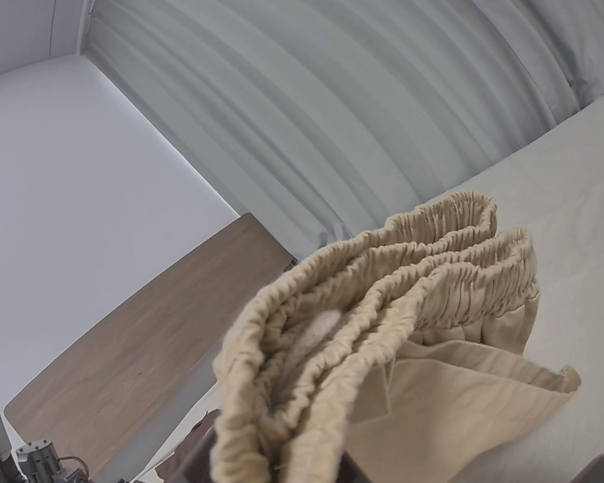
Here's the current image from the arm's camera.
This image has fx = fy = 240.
Point [117, 460] has a depth from the camera of 47.5 cm.
Point [233, 110] sits 113.2 cm from the camera.
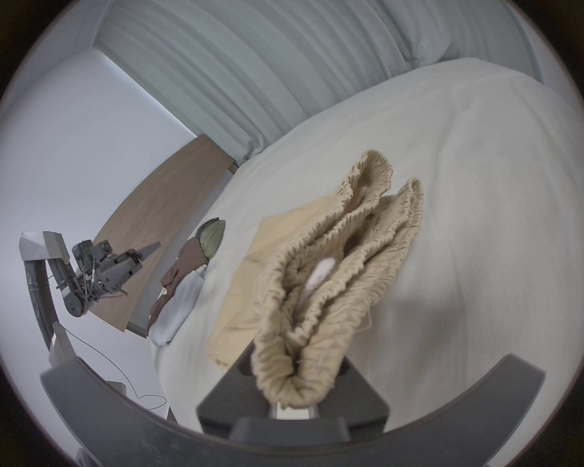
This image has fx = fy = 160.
Point [251, 116] has a depth from the camera of 99.1 cm.
Point [258, 91] sits 82.4 cm from the camera.
